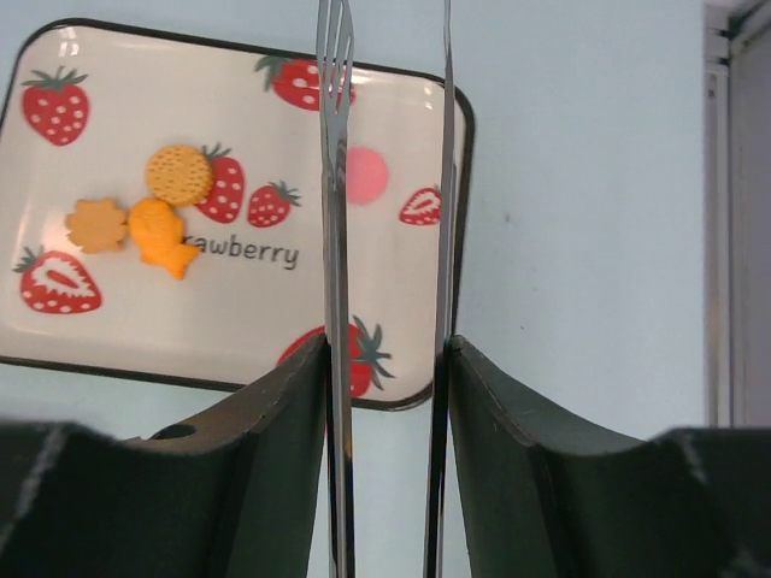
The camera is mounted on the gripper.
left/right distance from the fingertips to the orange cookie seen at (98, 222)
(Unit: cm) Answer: Left: 21.1 centimeters.
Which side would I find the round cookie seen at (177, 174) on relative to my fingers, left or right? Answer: Left.
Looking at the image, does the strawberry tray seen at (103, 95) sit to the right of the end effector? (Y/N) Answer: N.
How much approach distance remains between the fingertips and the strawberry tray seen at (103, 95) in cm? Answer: 26.9 centimeters.
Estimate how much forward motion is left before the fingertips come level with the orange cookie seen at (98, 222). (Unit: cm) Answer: 17.1 centimeters.
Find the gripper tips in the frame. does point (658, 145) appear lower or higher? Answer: Higher.
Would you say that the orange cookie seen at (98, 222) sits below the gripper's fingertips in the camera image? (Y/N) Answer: N.
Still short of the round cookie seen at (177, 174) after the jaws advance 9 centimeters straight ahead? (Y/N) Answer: Y.
